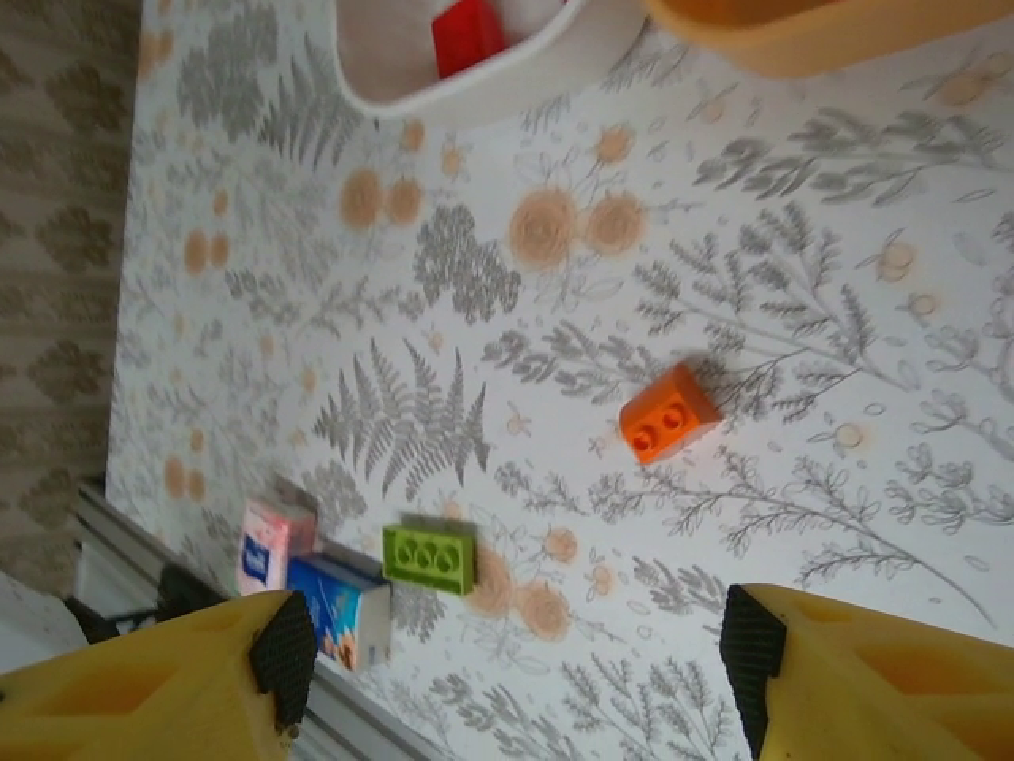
Is the orange brick at x=669, y=413 narrow enough to fit between the fingers when they open to 0.08m? Return a boolean.
True
As the image shows it, is the orange brick at x=669, y=413 left or right of the green brick at x=426, y=557?
right
Okay, so there's the orange brick at x=669, y=413. Is the green brick at x=426, y=557 closer to the camera than that, or farther?
farther
Hey, in this wrist-cam shot, is the green brick at x=426, y=557 down or up from the orange brick at x=669, y=413?
down
